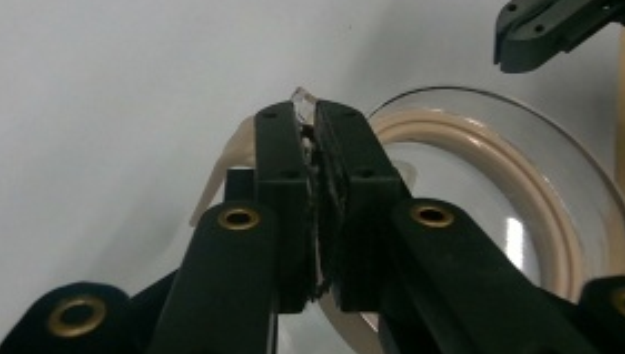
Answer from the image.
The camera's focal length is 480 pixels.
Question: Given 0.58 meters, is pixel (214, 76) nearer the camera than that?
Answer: yes

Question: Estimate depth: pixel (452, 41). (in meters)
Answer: 0.326 meters

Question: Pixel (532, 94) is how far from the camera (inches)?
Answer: 12.7 inches

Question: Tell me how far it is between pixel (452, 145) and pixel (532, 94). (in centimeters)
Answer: 20.1 centimeters

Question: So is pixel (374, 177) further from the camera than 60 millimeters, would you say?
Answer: yes

